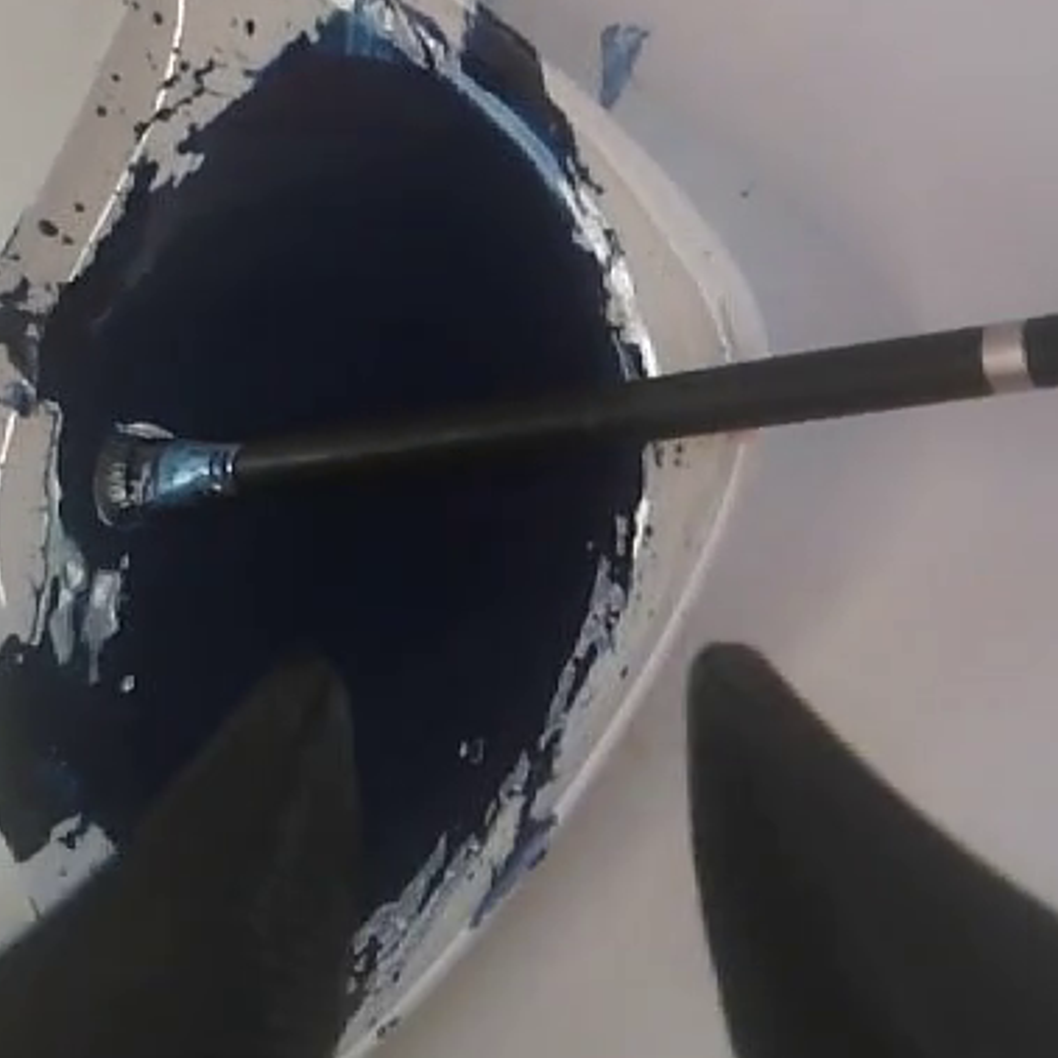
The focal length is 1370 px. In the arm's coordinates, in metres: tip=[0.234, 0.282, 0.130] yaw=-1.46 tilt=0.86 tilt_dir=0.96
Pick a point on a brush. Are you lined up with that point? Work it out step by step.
Brush: pixel (152, 473)
Spot straight below the gripper: (1027, 721)
Offset right in the image ~ -0.219 m
Offset up in the image ~ 0.050 m
Image right, in the arm's axes = (cos(yaw), sin(yaw)) = (cos(-1.46), sin(-1.46)) = (0.111, -0.994)
Image up, in the arm's axes = (-sin(yaw), cos(yaw)) = (0.994, 0.111)
Move = offset right * image right + offset up * image up = -0.219 * (0.111, -0.994) + 0.050 * (0.994, 0.111) = (0.025, 0.223) m
Target = tip + move = (0.234, 0.282) + (0.025, 0.223) = (0.259, 0.505) m
Distance to move = sqrt(0.025**2 + 0.223**2) = 0.224 m
Lined up (within 0.02 m)? 0.224 >= 0.02, so no
